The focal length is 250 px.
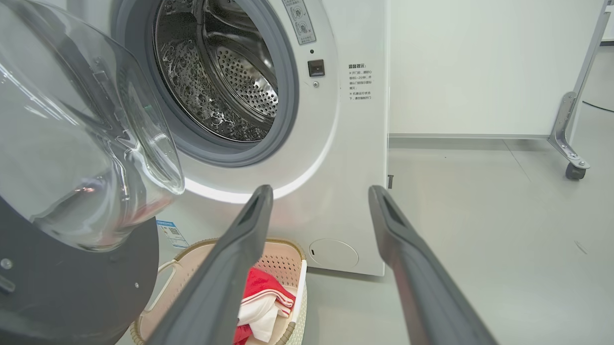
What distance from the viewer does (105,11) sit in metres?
0.344

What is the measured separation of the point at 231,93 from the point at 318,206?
0.500 metres

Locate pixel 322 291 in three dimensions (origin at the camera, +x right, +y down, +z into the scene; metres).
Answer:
(0.033, 0.254, 0.524)

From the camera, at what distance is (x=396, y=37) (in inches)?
29.33

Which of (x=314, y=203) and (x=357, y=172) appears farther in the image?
(x=314, y=203)

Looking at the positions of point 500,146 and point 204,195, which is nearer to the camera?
point 204,195

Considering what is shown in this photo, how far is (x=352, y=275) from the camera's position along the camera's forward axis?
1.788 ft

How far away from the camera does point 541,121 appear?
2.504 ft

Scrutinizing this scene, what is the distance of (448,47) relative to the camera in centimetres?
71.8

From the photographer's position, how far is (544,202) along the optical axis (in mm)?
640

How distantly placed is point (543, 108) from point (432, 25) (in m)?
0.448

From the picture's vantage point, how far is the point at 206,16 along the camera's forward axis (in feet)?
2.044

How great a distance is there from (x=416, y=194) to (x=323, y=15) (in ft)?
2.040

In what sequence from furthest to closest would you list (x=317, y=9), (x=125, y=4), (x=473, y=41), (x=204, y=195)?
1. (x=473, y=41)
2. (x=204, y=195)
3. (x=125, y=4)
4. (x=317, y=9)

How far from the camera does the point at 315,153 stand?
1.275 ft

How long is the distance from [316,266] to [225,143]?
328 mm

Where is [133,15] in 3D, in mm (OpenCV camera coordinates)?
(-254, -231, 348)
